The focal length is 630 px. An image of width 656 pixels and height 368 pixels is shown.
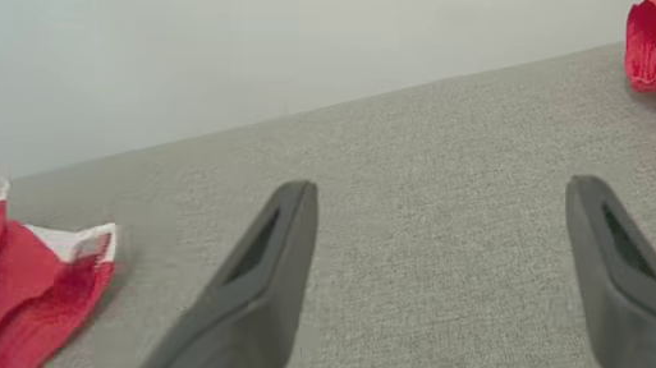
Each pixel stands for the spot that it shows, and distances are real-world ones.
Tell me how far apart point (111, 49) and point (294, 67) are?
6.62 inches

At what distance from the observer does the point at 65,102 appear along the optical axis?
667mm

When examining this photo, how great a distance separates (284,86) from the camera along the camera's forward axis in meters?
0.63

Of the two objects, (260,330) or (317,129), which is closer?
(260,330)

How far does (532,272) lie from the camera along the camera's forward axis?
0.787 ft

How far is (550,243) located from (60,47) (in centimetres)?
53.7

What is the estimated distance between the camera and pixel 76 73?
2.136 ft

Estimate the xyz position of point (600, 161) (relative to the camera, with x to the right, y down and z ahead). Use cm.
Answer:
(13.2, -1.1, 28.6)

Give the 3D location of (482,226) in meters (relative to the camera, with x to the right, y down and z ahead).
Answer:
(0.069, 0.019, 0.272)

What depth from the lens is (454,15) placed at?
57.1 centimetres

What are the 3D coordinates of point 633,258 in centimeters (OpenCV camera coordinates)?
(4.5, 1.1, 8.5)

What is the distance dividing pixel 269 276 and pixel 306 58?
53.9 cm

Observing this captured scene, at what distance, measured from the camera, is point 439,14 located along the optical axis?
57.3cm

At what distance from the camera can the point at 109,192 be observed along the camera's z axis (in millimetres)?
423

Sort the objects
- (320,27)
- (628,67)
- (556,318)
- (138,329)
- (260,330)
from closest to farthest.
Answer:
(260,330)
(556,318)
(138,329)
(628,67)
(320,27)

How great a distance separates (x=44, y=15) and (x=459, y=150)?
1.496ft

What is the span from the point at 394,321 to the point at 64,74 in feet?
1.69

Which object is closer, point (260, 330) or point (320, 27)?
point (260, 330)

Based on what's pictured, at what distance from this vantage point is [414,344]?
230mm

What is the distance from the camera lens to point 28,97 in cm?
67.0

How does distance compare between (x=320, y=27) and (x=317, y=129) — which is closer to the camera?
(x=317, y=129)

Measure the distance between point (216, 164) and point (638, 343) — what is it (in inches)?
14.16

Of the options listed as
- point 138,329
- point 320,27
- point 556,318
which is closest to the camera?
point 556,318
